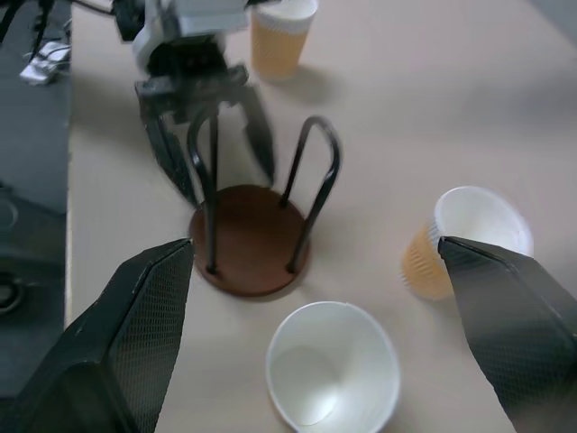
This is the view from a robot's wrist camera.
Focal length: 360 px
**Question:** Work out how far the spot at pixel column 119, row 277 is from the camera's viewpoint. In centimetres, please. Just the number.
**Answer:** 7.2

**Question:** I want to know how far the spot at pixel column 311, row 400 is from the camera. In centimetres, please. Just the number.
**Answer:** 25.7

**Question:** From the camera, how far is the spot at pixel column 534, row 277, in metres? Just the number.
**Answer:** 0.071

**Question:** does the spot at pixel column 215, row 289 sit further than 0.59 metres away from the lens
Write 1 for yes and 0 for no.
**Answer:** 0

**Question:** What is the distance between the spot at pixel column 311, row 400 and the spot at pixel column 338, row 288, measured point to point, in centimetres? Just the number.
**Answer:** 9.2

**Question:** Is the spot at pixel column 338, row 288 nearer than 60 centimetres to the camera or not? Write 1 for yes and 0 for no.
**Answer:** 1

